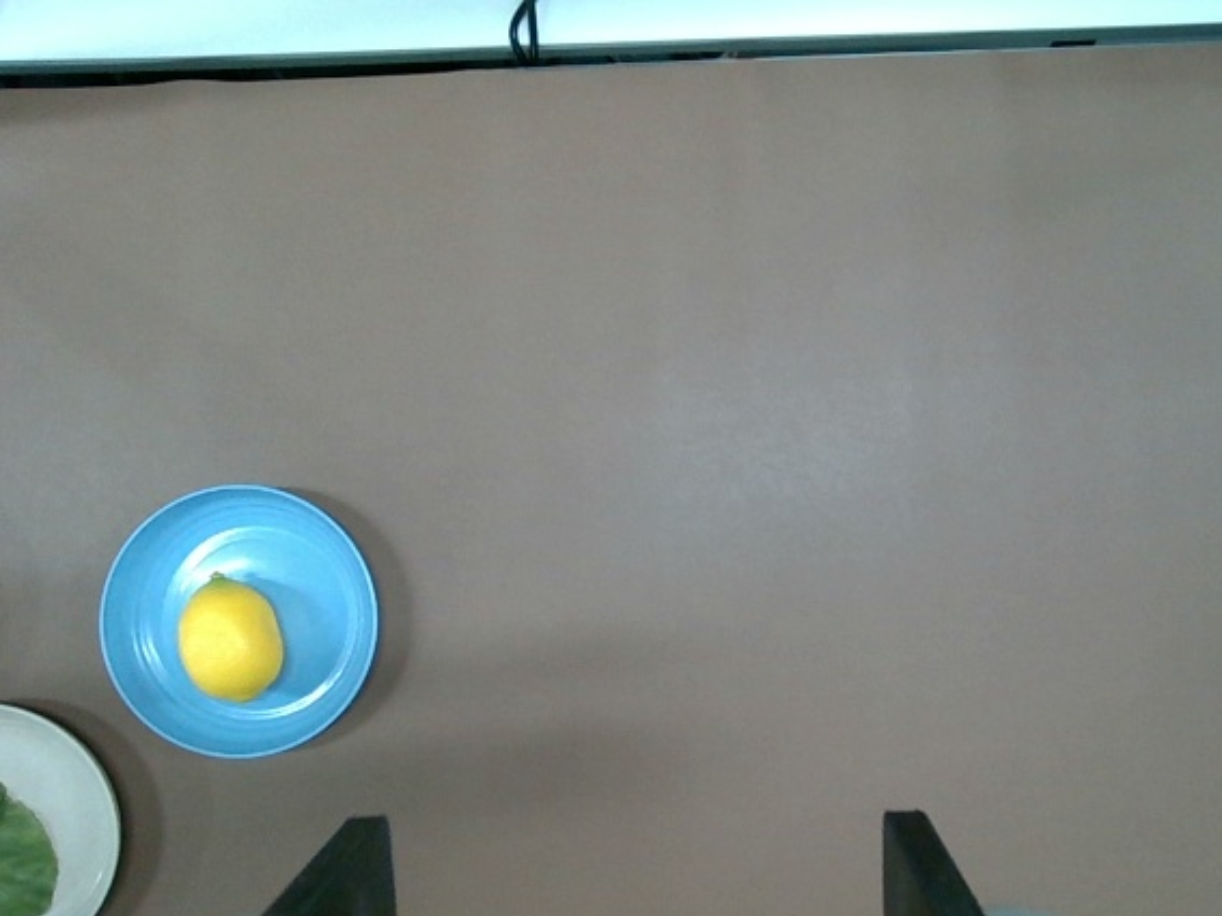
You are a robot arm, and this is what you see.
Q1. If the lemon were slid sideways to the farther side edge of the photo, which edge would it reach, right or left?
Options: right | left
A1. right

Q2. To fill a windowsill from end to end, which would you need a smaller number of, the blue plate at pixel [251, 533] or the lemon?
Options: the lemon | the blue plate
A2. the blue plate

Q3. When packing a bag, which of the lemon or the blue plate at pixel [251, 533] is the less bulky item to fit in?
Options: the blue plate | the lemon
A3. the lemon

Q4. Turned upside down by a half turn, would the image show the lemon in its right half?
Options: yes | no
A4. yes

